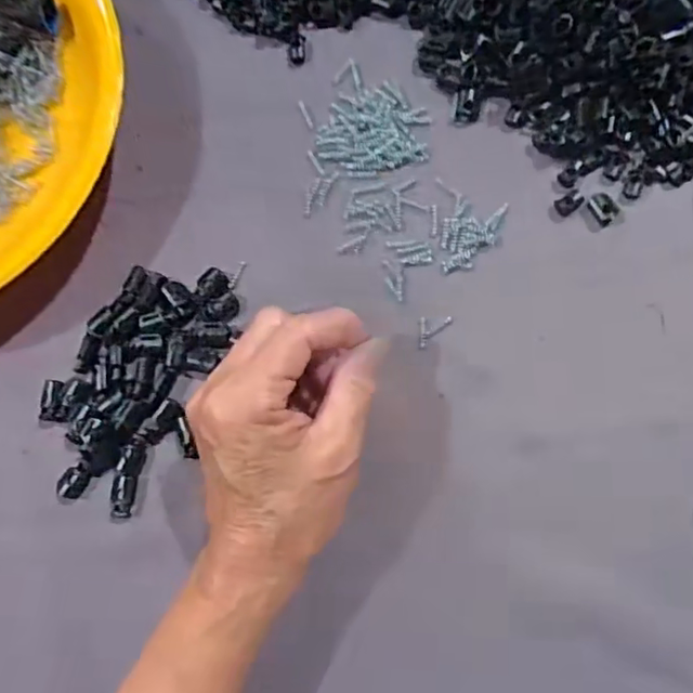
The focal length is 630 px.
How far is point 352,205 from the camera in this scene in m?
0.339

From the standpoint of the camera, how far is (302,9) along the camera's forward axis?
36.6 centimetres

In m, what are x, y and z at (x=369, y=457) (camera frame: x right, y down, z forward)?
(0.012, 0.054, 0.302)

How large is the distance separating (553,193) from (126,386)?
0.241m

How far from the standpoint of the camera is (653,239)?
309 mm

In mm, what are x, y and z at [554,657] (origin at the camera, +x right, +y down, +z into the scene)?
(92, 137, 260)

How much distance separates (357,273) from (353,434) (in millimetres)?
99

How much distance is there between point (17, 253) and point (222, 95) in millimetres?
140

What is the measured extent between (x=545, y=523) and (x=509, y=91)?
22.2cm

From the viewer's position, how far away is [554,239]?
0.317 meters

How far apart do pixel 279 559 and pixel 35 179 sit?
25.5cm

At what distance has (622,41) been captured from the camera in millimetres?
312

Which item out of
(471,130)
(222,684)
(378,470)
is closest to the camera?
(222,684)

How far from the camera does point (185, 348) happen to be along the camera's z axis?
33.3cm

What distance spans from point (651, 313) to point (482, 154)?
12.0 cm

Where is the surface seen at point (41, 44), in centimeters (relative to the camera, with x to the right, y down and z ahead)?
(-16.8, -16.6, 37.7)

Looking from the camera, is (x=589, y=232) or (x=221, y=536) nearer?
(x=221, y=536)

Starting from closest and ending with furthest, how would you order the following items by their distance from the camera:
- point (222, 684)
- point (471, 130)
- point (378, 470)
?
point (222, 684), point (378, 470), point (471, 130)

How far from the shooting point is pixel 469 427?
29.7 cm

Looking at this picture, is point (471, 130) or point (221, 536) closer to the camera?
point (221, 536)

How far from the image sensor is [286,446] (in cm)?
25.2

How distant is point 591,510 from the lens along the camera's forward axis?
27.6cm

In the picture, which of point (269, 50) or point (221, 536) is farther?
point (269, 50)
